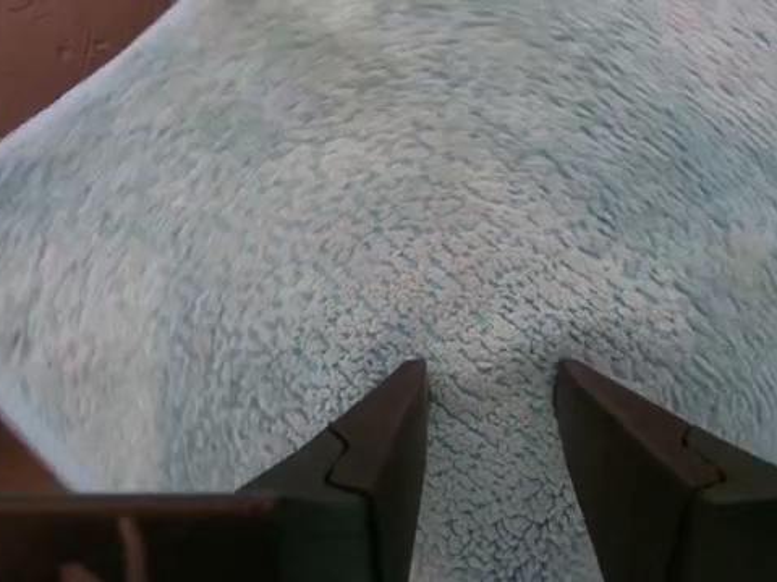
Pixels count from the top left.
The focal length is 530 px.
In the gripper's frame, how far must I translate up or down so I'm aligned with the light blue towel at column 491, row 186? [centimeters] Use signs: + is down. -3.9
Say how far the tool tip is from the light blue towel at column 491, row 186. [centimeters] 4.4
